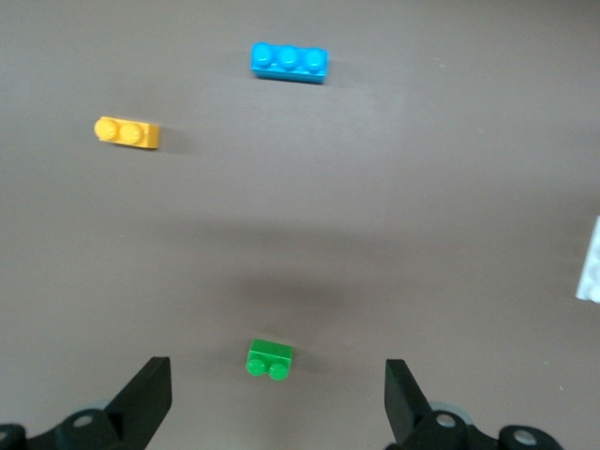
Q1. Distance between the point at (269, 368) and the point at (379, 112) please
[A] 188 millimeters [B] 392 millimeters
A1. [B] 392 millimeters

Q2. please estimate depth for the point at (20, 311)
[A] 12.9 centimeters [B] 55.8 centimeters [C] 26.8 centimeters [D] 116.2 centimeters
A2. [B] 55.8 centimeters

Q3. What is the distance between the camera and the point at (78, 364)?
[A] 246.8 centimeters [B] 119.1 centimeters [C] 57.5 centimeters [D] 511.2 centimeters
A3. [C] 57.5 centimeters

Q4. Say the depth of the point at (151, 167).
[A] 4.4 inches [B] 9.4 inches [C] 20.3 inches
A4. [C] 20.3 inches

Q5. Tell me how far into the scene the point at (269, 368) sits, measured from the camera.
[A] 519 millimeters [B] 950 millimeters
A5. [A] 519 millimeters

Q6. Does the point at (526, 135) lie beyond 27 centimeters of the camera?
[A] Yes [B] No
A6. [A] Yes

